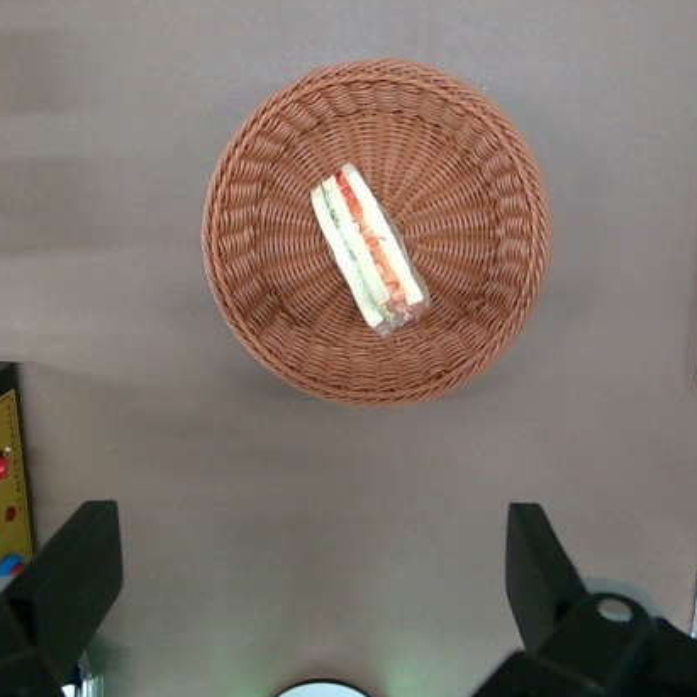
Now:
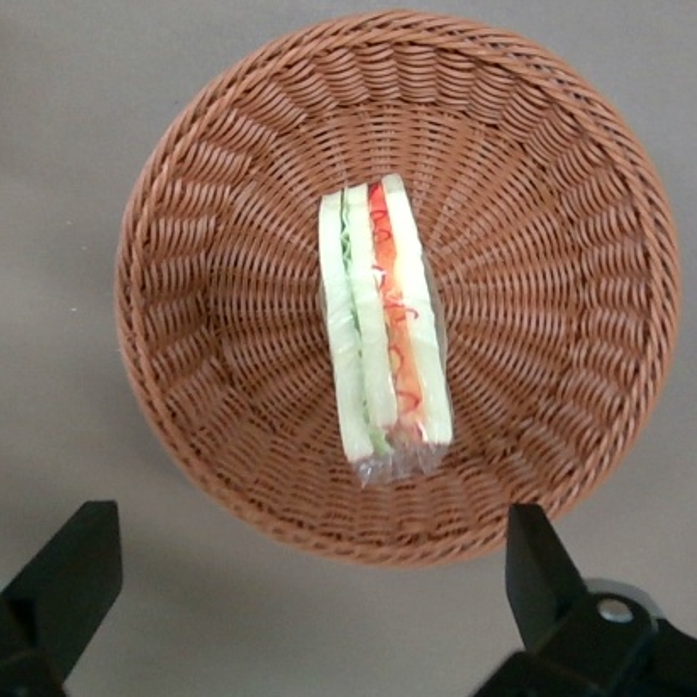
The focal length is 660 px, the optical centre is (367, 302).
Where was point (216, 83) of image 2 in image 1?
[227, 149]
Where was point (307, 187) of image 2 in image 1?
[300, 189]
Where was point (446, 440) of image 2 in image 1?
[420, 299]
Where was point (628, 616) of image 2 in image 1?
on the gripper
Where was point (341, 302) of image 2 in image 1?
[341, 247]
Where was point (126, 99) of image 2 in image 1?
[174, 175]
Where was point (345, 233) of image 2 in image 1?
[330, 208]
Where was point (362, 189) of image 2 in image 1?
[332, 178]
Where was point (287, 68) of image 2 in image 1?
[264, 126]
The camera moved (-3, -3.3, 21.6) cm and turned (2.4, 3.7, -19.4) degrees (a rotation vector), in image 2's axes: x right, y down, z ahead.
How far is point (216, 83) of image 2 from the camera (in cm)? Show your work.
In image 1: (227, 149)
Lens distortion: small
With the camera's turn undone = (227, 149) rotated by (-2.4, -3.7, 19.4) degrees = (239, 131)
Shift in y = 131 − 83 = 48 px
Pixels from centre = 131 − 302 = -171 px
Depth = (focal length × move down − pixels from centre × move ahead) ÷ shift = (660 × (-3.3) − (-171) × 21.6) ÷ 48 = (-2178 − (-3693.6)) ÷ 48 = 1515.6 ÷ 48 = 31.6 cm
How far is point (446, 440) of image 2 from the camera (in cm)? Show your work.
In image 1: (420, 299)
Lens distortion: small
With the camera's turn undone = (420, 299) rotated by (-2.4, -3.7, 19.4) degrees = (371, 337)
Shift in y = 337 − 440 = -103 px
Pixels from centre = 337 − 302 = 35 px
Depth = (focal length × move down − pixels from centre × move ahead) ÷ shift = (660 × (-3.3) − 35 × 21.6) ÷ (-103) = (-2178 − 756) ÷ (-103) = -2934 ÷ (-103) = 28.5 cm
